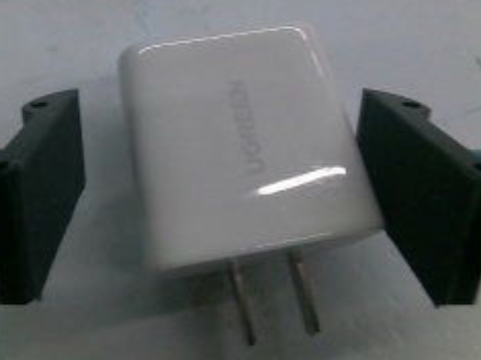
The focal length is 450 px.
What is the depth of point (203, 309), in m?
0.100
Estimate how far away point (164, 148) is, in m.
0.086
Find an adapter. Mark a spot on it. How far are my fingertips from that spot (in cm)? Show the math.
Where the fingertips would meet: pixel (218, 145), depth ≈ 11.4 cm
Adapter: pixel (250, 174), depth ≈ 8.4 cm
Ahead = object depth - fingertip depth = 8.4 - 11.4 = -3.0 cm
Right of the fingertips ≈ 0.4 cm
Down from the fingertips ≈ 0.4 cm
Total distance = √(ahead² + right² + down²) = √((-3.0)² + 0.4² + 0.4²) = 3.1 cm
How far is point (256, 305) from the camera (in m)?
0.101
